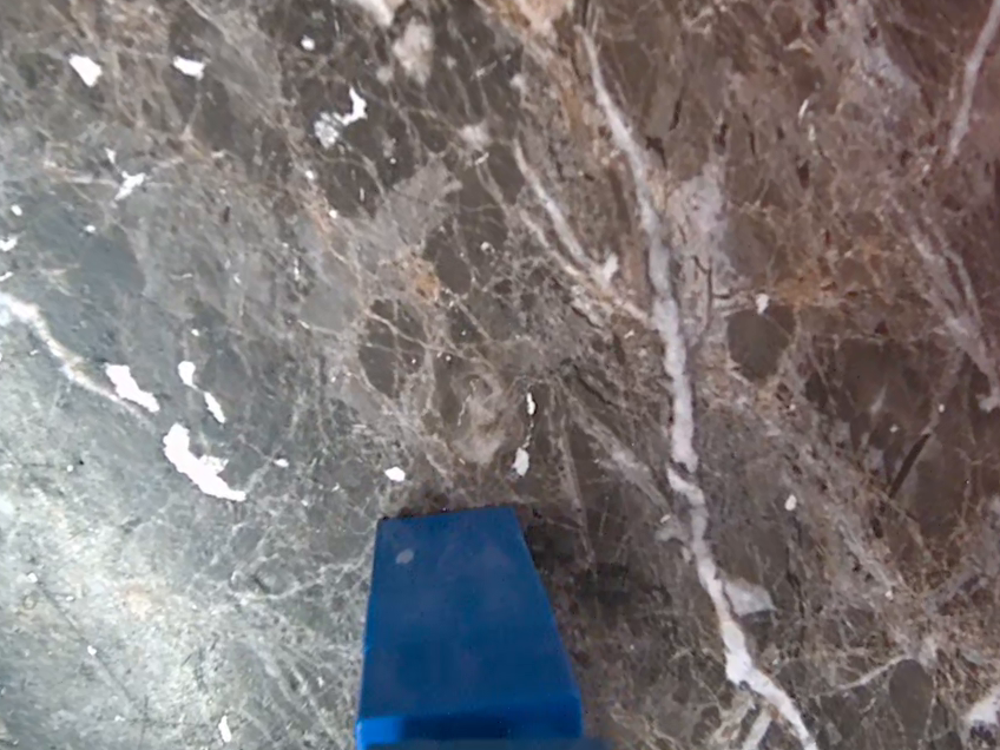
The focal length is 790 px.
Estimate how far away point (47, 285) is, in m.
0.166
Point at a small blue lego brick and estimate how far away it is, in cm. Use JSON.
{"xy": [468, 673], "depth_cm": 12.2}
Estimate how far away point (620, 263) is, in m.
0.177
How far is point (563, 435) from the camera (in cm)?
18.3
